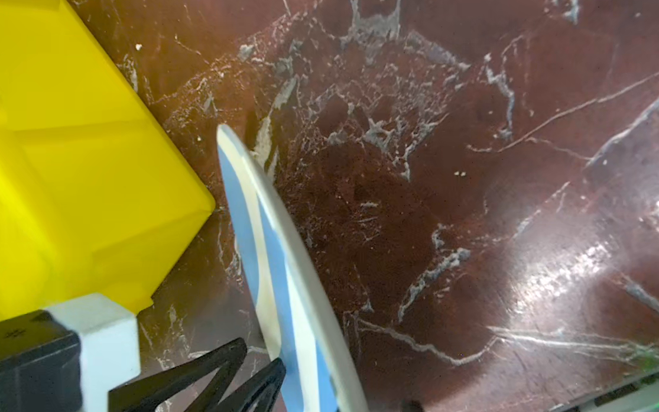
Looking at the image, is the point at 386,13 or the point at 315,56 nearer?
the point at 386,13

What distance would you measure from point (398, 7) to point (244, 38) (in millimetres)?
89

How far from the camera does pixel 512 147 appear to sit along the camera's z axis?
6.44 inches

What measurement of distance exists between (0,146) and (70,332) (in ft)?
0.294

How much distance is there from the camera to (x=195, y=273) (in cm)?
29.5

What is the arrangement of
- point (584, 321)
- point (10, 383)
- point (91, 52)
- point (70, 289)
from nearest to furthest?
point (10, 383)
point (584, 321)
point (70, 289)
point (91, 52)

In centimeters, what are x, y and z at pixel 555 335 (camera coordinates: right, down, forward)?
(10.5, 5.6, 17.5)

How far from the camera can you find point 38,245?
0.591 ft

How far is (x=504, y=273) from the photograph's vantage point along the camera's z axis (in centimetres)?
18.0

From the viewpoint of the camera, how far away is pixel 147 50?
0.859 ft

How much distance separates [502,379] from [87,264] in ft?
0.651

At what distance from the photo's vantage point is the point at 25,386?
0.139 meters

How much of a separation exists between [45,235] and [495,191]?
19.0 cm

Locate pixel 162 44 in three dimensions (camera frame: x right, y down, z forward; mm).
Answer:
(-99, -92, 254)

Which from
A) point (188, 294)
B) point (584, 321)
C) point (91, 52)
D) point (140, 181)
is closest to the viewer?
point (584, 321)

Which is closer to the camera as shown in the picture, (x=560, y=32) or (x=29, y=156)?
(x=560, y=32)

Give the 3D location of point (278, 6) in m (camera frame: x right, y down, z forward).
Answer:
(-0.025, -0.095, 0.205)

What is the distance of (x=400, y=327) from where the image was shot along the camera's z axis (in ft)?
0.716

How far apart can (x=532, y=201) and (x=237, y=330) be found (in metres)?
0.211

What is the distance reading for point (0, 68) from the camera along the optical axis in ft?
0.706

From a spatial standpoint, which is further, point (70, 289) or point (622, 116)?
point (70, 289)

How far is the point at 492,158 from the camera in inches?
6.67

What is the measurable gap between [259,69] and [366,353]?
0.163 m
